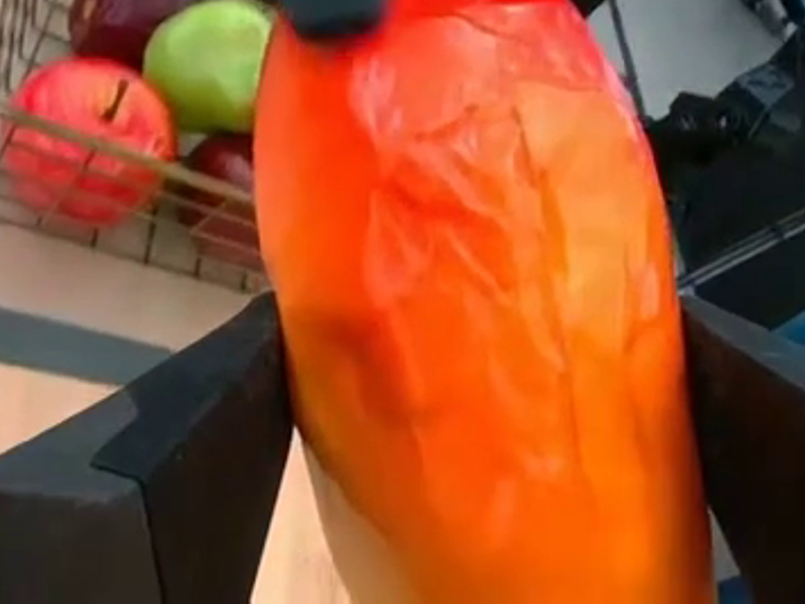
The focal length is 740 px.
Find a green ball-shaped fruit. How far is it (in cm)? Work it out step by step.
Location: (206, 46)
Edges: (190, 132), (215, 1)
Apparent size = sqrt((215 - 190)^2 + (132 - 1)^2) = 133 px
Physical size ≈ 7.0 cm
Depth = focal length * physical size / apparent size = 740 * 7.0 / 133 = 38.9 cm
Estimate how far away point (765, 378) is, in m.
0.078
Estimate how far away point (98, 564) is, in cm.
5.3
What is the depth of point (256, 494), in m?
0.086
